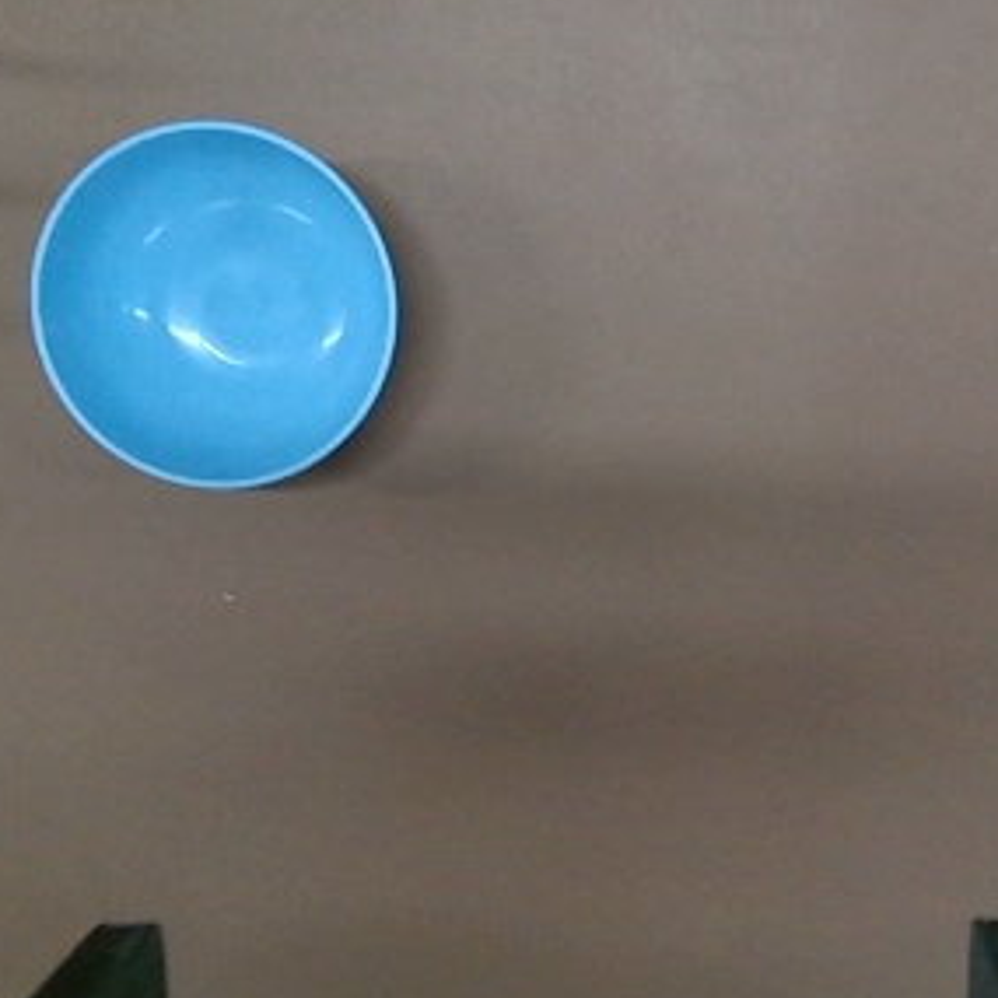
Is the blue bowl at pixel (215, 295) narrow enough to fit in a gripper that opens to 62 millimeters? No.
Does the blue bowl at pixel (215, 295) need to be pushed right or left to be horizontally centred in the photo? Right.
